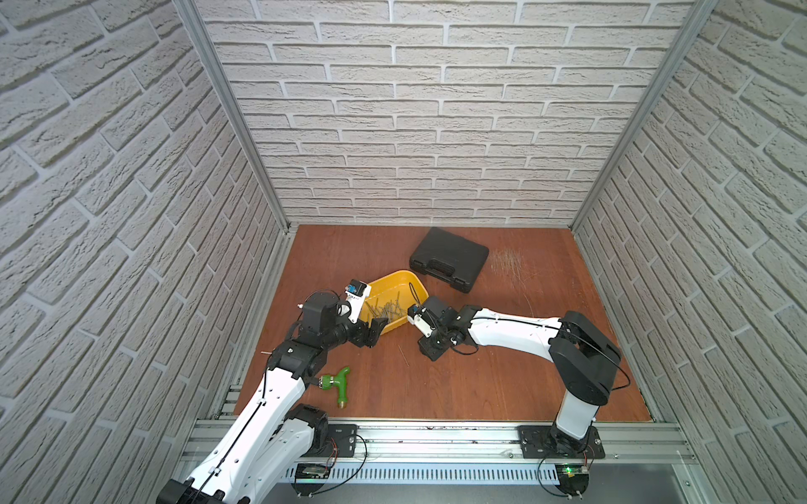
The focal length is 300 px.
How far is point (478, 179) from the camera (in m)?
1.104
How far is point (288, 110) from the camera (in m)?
0.913
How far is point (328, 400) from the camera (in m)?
0.815
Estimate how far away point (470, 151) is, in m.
1.020
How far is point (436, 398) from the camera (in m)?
0.826
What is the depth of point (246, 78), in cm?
84.1
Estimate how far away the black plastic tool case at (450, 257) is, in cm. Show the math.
Actual size ≈ 24.1 cm
Endpoints: (419, 242), (480, 272)
Apparent size = √((480 − 419)² + (272 − 242)²) = 68 px
Depth = focal length × actual size / apparent size = 300 × 24.1 / 68 = 106.3 cm
